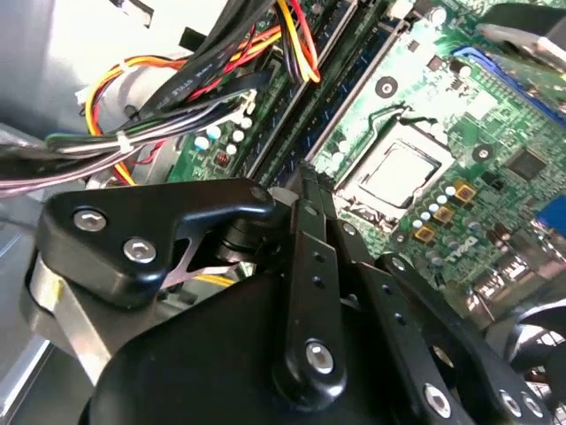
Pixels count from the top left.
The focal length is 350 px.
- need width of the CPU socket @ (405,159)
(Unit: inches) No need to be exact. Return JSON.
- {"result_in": 2}
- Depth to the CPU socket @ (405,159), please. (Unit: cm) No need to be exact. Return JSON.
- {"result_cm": 20}
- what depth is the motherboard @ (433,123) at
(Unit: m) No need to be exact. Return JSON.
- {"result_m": 0.20}
